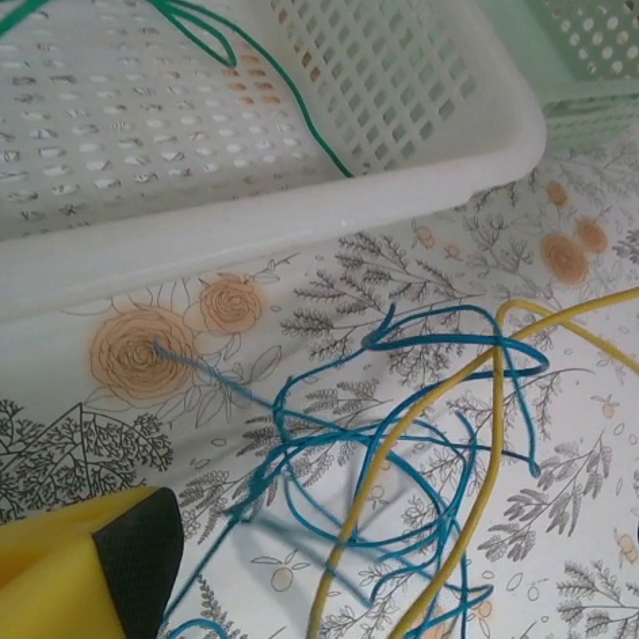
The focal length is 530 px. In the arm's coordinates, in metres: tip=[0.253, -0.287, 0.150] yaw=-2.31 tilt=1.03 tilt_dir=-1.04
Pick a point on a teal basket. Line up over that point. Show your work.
Teal basket: at (601, 56)
Spot straight below the gripper: (252, 558)
Error right in the image ≈ 0.221 m
Error up in the image ≈ 0.372 m
Image right, in the arm's axes = (cos(yaw), sin(yaw)) = (cos(-2.31), sin(-2.31)) = (-0.674, -0.739)
Image up, in the arm's axes = (-sin(yaw), cos(yaw)) = (0.739, -0.674)
Move = error right * image right + error up * image up = 0.221 * (-0.674, -0.739) + 0.372 * (0.739, -0.674) = (0.126, -0.414) m
Target = tip + move = (0.253, -0.287) + (0.126, -0.414) = (0.379, -0.701) m
Length of the move = sqrt(0.126^2 + (-0.414)^2) = 0.433 m
Already lined up (within 0.02 m)? 0.433 >= 0.02, so no
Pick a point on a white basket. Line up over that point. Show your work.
White basket: at (104, 130)
Spot straight below the gripper: (252, 558)
Error right in the image ≈ -0.092 m
Error up in the image ≈ 0.172 m
Image right, in the arm's axes = (cos(yaw), sin(yaw)) = (cos(-2.31), sin(-2.31)) = (-0.674, -0.739)
Image up, in the arm's axes = (-sin(yaw), cos(yaw)) = (0.739, -0.674)
Move = error right * image right + error up * image up = -0.092 * (-0.674, -0.739) + 0.172 * (0.739, -0.674) = (0.189, -0.048) m
Target = tip + move = (0.253, -0.287) + (0.189, -0.048) = (0.442, -0.335) m
Length of the move = sqrt(0.189^2 + (-0.048)^2) = 0.195 m
Already lined up (within 0.02 m)? 0.195 >= 0.02, so no
